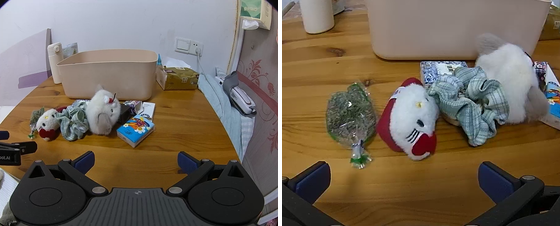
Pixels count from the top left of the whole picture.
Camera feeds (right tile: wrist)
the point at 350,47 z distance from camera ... 37 centimetres
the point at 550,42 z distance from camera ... 45 centimetres
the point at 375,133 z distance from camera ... 24 centimetres
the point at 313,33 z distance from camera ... 41 centimetres
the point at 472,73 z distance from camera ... 24 centimetres
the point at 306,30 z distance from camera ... 41 centimetres
